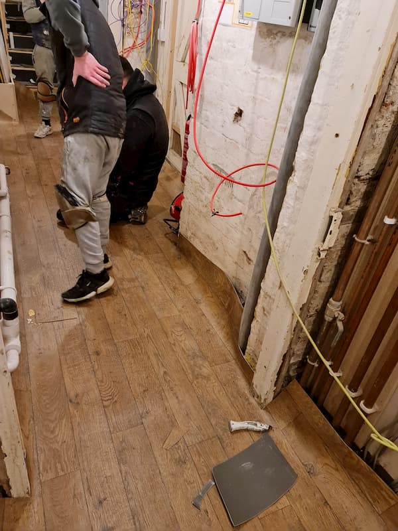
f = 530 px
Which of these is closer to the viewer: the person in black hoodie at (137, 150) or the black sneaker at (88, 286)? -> The black sneaker.
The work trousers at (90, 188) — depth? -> 2.67 m.
